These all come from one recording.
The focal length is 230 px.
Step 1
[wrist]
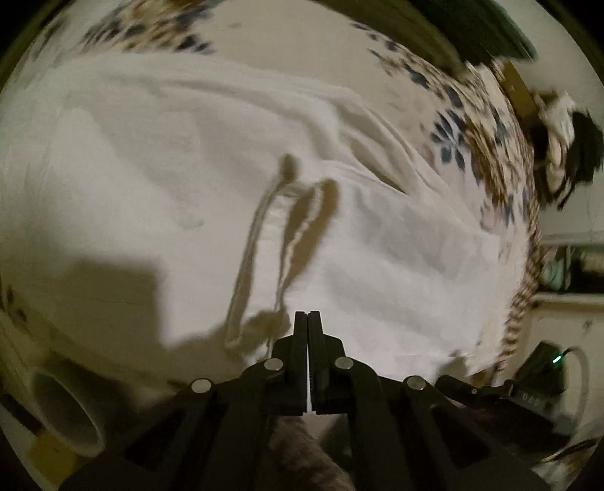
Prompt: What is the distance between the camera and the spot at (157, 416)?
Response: 48 millimetres

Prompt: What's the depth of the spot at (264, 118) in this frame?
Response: 150 millimetres

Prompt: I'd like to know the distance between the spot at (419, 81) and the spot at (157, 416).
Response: 389 millimetres

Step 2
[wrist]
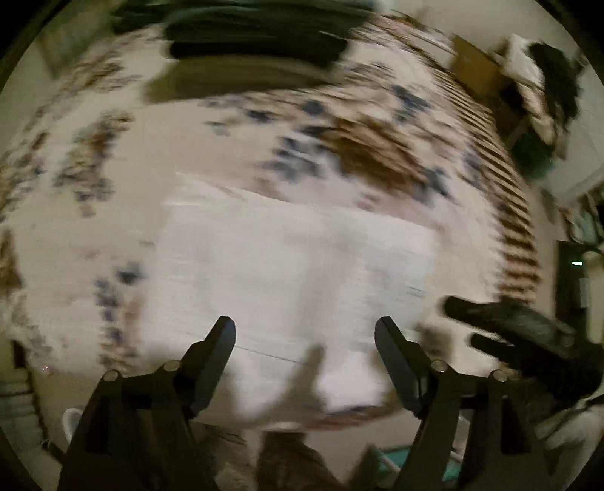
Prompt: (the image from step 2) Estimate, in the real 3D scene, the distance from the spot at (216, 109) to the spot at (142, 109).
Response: 171 millimetres

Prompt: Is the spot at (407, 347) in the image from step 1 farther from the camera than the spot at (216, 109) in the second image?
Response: no

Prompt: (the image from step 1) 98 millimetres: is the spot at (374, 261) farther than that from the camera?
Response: yes

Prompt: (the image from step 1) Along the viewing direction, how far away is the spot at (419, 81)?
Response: 215 millimetres

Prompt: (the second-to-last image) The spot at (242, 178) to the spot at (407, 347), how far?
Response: 202 millimetres

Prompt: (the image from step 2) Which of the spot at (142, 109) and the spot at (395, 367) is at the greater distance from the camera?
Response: the spot at (142, 109)

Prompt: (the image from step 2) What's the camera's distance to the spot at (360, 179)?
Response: 258 millimetres

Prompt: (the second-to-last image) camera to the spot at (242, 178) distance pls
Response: 151 millimetres

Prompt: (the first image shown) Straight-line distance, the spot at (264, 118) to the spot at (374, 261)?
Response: 140 millimetres

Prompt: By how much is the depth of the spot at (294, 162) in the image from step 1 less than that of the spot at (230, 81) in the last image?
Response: 143 millimetres

